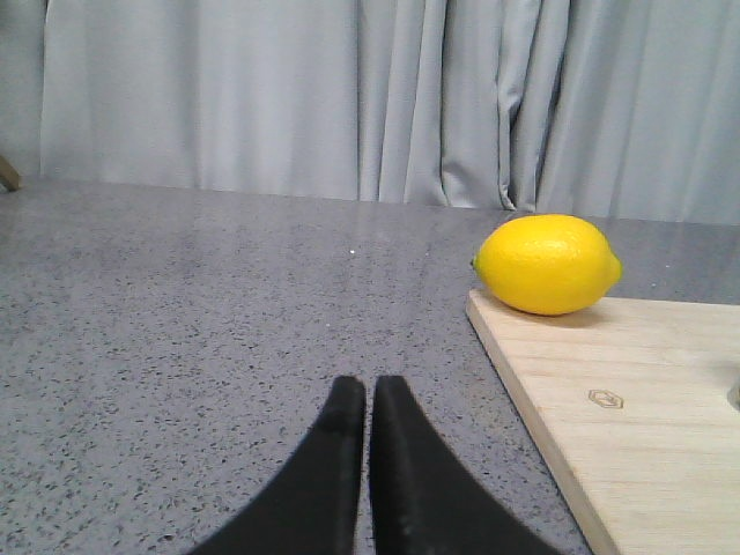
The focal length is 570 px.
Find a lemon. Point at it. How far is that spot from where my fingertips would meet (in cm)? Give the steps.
Where the fingertips would meet: at (368, 416), depth ≈ 11.6 cm
Lemon: at (546, 263), depth ≈ 35.0 cm
Forward = object depth − fingertip depth = 35.0 − 11.6 = 23.4 cm
Right of the fingertips ≈ 10.8 cm
Down from the fingertips ≈ -2.8 cm
Total distance = √(forward² + right² + down²) = √(23.4² + 10.8² + (-2.8)²) = 25.9 cm
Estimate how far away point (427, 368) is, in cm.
33.8
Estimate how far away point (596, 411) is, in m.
0.279
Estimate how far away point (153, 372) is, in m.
0.309
